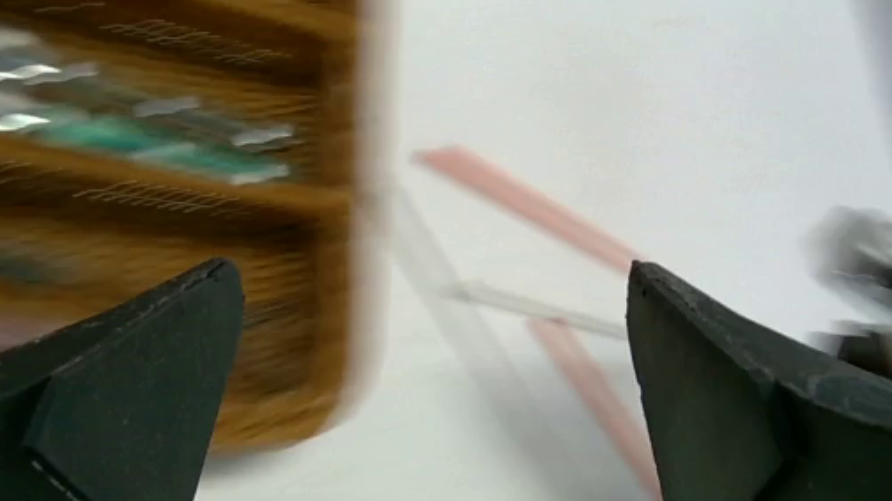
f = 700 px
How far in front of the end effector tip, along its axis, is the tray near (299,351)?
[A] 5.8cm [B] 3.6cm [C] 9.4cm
[A]
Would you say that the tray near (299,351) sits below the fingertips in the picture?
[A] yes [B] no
[A]
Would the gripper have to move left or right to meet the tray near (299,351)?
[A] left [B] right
[A]
